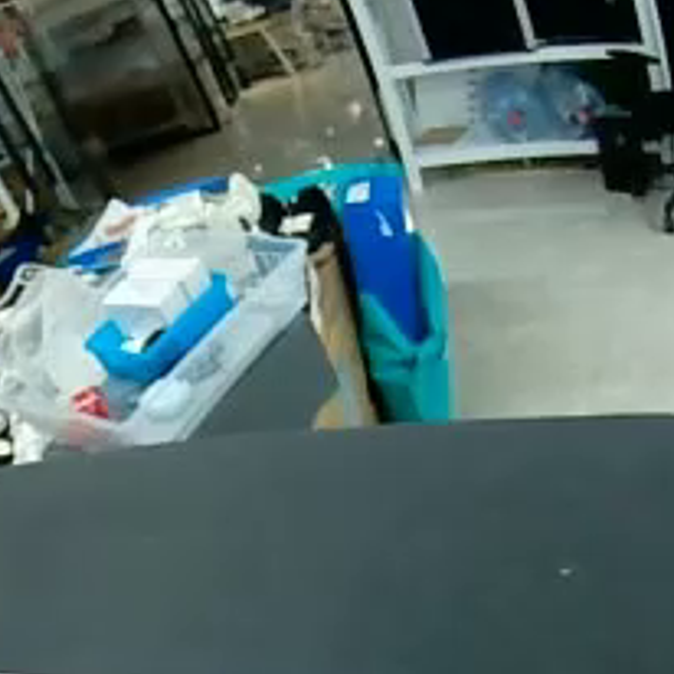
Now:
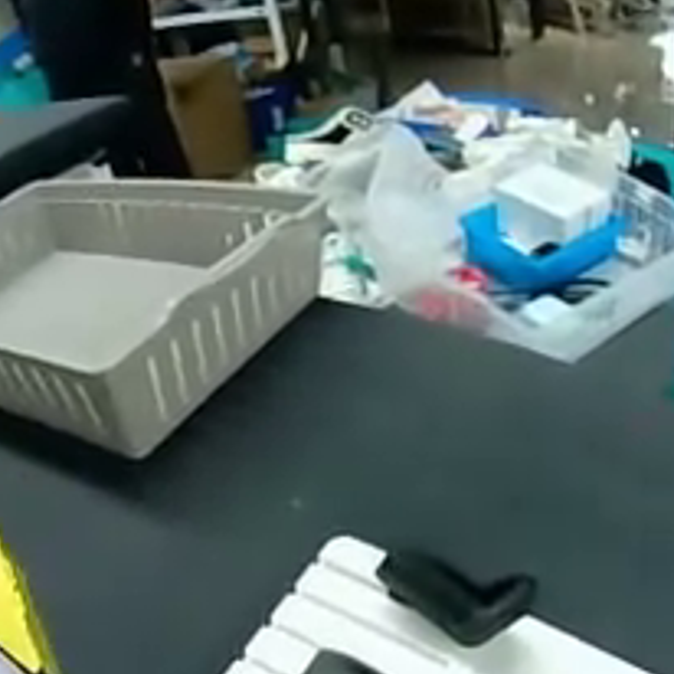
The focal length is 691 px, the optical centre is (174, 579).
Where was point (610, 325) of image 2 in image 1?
[224, 378]
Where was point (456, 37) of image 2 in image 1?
[176, 128]
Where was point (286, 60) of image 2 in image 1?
[17, 216]
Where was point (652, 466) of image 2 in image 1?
[148, 510]
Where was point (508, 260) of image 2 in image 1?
[126, 362]
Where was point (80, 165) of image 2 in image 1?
out of view
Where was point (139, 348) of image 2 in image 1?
out of view
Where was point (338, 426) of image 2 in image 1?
out of view
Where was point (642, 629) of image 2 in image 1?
[117, 650]
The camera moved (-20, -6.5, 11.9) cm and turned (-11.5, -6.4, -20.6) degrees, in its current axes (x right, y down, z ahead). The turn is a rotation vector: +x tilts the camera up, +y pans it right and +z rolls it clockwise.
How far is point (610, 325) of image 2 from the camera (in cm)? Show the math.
Match in image 1: (224, 378)
Lens distortion: too large to triangulate
Estimated depth ≈ 55.0 cm
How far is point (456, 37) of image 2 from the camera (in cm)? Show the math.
Match in image 1: (176, 128)
Lens distortion: too large to triangulate
Estimated depth ≈ 350.3 cm
